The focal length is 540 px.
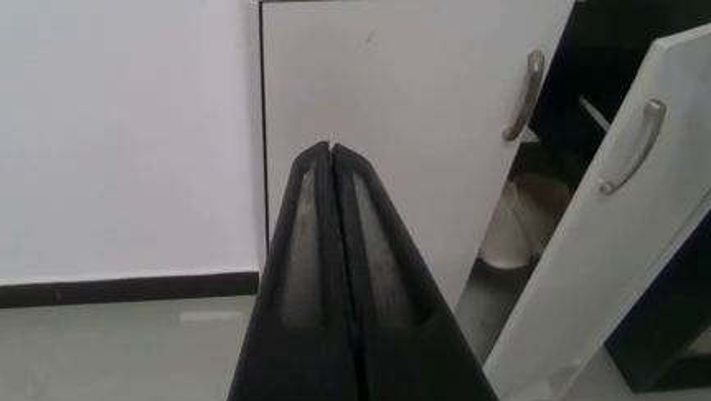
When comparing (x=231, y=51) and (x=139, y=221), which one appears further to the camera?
(x=139, y=221)

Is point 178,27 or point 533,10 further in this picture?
point 178,27

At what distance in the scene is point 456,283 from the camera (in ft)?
2.443

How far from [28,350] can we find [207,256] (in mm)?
408

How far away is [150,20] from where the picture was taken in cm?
70.5

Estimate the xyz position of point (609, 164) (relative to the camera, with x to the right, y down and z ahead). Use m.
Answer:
(0.223, -0.033, 0.513)

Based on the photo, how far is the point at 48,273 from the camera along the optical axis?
3.390ft

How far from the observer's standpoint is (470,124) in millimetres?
541

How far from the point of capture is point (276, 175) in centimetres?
51.8

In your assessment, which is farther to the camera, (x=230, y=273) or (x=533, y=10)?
(x=230, y=273)

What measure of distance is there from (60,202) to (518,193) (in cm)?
78.8

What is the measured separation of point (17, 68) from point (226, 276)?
1.900 feet

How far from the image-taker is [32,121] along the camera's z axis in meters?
0.778

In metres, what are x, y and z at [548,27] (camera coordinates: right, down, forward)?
(0.162, -0.148, 0.479)

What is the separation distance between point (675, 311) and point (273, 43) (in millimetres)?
880

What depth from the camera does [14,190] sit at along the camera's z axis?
869 millimetres

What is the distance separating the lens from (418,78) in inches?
19.02

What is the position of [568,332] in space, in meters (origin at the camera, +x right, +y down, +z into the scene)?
(0.306, 0.192, 0.840)

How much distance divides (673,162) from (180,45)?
2.011ft

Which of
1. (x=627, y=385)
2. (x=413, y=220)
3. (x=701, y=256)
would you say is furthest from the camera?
(x=627, y=385)

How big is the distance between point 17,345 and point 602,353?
47.82 inches

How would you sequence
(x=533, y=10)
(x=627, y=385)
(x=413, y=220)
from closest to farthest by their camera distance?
(x=533, y=10) → (x=413, y=220) → (x=627, y=385)

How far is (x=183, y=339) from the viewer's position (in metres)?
1.089
